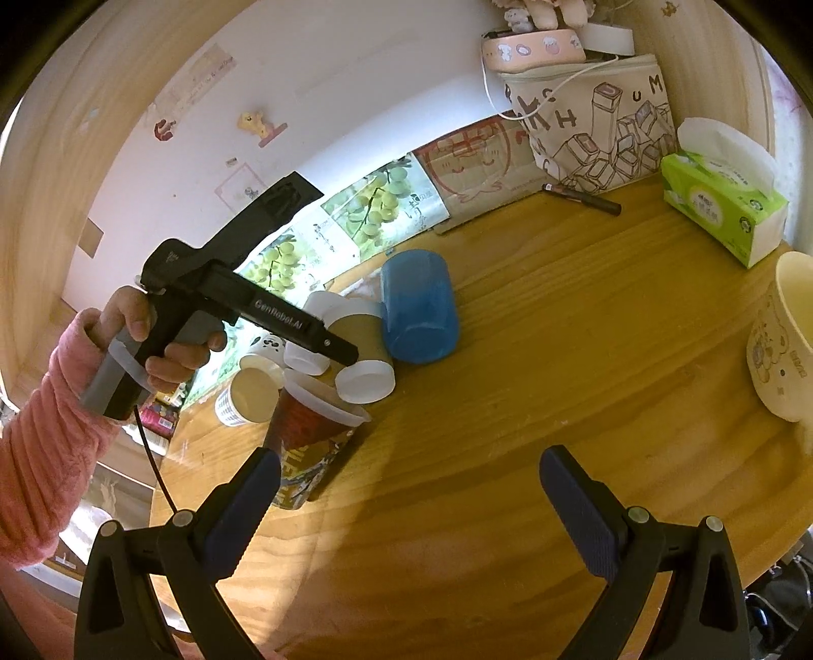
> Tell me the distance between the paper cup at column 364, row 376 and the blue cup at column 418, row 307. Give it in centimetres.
7.3cm.
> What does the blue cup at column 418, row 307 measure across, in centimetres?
6.9cm.
